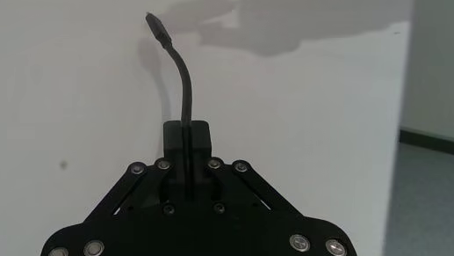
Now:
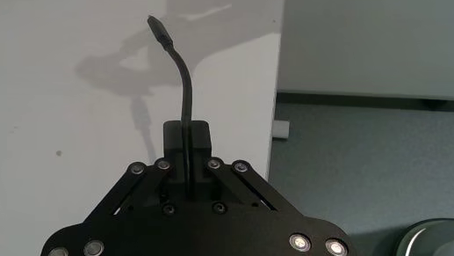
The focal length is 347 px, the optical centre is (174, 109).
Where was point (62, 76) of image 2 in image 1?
[101, 49]
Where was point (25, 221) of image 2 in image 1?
[14, 241]
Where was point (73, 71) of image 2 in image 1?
[115, 45]
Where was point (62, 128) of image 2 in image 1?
[88, 118]
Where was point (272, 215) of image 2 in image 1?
on the gripper
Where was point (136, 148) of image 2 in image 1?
hidden
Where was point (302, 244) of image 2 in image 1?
on the gripper
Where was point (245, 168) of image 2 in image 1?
on the gripper
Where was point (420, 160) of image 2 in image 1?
out of view
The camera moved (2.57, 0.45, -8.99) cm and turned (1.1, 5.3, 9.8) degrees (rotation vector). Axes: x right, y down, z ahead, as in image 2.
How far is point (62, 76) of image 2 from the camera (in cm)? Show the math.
Match in image 1: (101, 49)
Lens distortion: small
Corrected for the turn = (101, 49) rotated by (-1.1, -5.3, -9.8) degrees = (58, 71)
Parallax in y = 71 - 76 = -5 px, too small to triangulate
Depth by eye ≈ 37.2 cm
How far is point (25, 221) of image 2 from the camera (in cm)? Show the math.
Match in image 1: (14, 241)
Lens distortion: small
Corrected for the turn = (14, 241) rotated by (-1.1, -5.3, -9.8) degrees = (-1, 285)
Parallax in y = 285 - 221 = 64 px
Pixels from centre = 285 - 109 = 176 px
Depth = (focal length × move down - pixels from centre × move ahead) / parallax = (347 × 0.45 - 176 × (-8.99)) / 64 = (156.15 - (-1582.24)) / 64 = 1738.39 / 64 = 27.2 cm
